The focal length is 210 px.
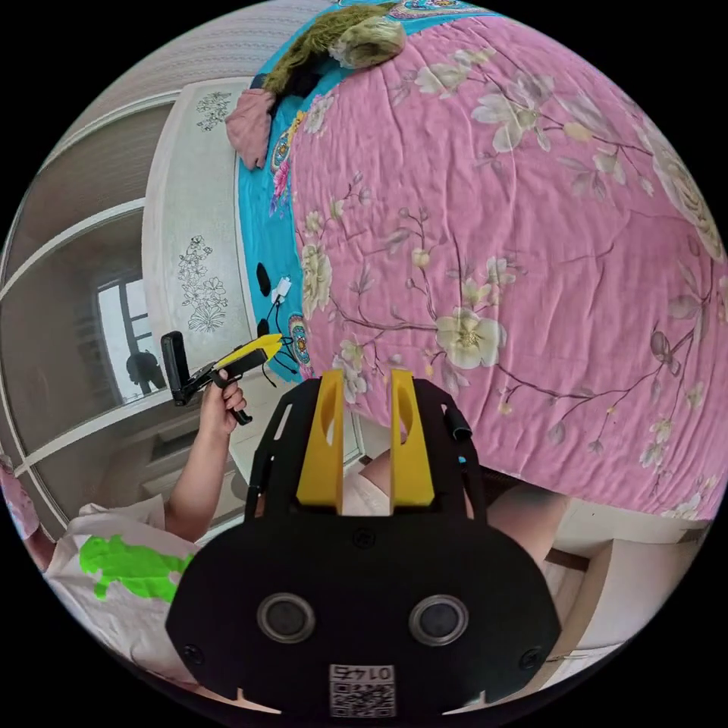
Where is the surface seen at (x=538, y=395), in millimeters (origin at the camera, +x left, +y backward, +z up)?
(-231, -222, -31)

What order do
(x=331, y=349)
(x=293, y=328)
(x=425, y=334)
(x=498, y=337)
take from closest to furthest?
1. (x=498, y=337)
2. (x=425, y=334)
3. (x=331, y=349)
4. (x=293, y=328)

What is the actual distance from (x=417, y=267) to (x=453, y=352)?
0.142 metres

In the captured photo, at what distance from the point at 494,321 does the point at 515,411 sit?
0.430 ft

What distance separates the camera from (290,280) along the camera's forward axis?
66.6 centimetres

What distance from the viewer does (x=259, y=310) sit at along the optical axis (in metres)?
0.926

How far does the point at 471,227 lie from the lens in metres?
0.220

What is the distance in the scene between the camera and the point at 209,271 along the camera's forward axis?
800mm

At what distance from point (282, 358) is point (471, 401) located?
2.538 ft

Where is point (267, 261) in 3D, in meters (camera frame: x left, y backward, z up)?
(0.388, -0.760, 0.453)

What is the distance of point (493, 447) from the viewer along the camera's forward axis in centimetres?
29.8

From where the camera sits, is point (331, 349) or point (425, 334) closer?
point (425, 334)

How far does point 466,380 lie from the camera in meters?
0.301

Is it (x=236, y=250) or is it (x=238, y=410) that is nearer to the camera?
(x=238, y=410)

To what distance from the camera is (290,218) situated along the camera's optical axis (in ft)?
1.784

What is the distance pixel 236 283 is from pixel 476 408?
109.9cm

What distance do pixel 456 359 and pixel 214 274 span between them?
108.9 centimetres

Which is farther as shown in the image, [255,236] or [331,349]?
[255,236]

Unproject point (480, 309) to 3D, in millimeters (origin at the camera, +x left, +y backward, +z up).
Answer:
(-158, -251, 83)

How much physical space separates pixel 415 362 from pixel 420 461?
309mm

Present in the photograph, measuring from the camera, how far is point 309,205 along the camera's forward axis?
45.2 centimetres

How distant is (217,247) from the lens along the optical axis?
787 millimetres

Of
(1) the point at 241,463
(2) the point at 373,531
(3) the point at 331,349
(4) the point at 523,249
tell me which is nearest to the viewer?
(2) the point at 373,531
